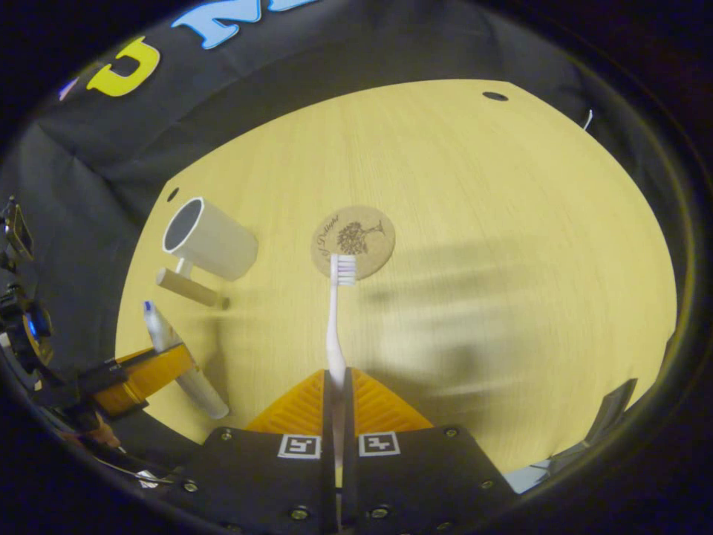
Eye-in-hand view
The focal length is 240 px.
<question>In this image, which is closer: the surface at column 535, row 333 or the surface at column 269, row 380?</question>
<answer>the surface at column 535, row 333</answer>
<question>Which is nearer to the camera, would you say: the surface at column 257, row 441 or the surface at column 227, row 391?</question>
<answer>the surface at column 257, row 441</answer>
<question>Find the distance between the surface at column 233, row 327 and the camera. Report lengths in mm.</question>
<answer>approx. 236 mm</answer>
<question>The surface at column 261, row 296 — depth, in mm?</question>
<answer>approx. 241 mm</answer>
<question>I need to know if the surface at column 156, row 313 is closer than 400 mm to the camera. (yes/no)</question>
<answer>yes</answer>
<question>How far apart, point to point, are the surface at column 227, row 391 and the surface at column 535, row 333, in mm?</question>
<answer>approx. 312 mm</answer>
<question>Estimate the distance that separates the surface at column 261, row 296 and the surface at column 233, row 327. Report lengths in mm.</question>
<answer>approx. 54 mm</answer>
